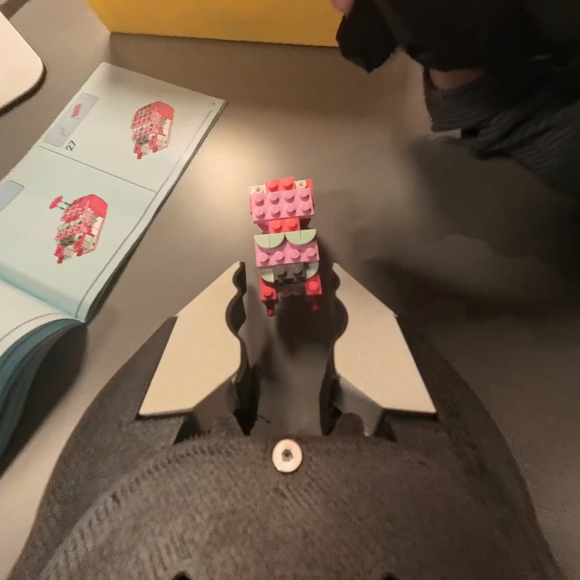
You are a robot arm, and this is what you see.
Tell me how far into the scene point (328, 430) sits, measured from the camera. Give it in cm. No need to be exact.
14
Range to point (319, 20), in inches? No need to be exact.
7
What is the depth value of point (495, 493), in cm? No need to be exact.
5
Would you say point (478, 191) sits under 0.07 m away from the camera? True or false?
False.
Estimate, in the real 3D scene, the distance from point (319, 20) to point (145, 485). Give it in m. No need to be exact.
0.28
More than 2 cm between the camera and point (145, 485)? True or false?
True.
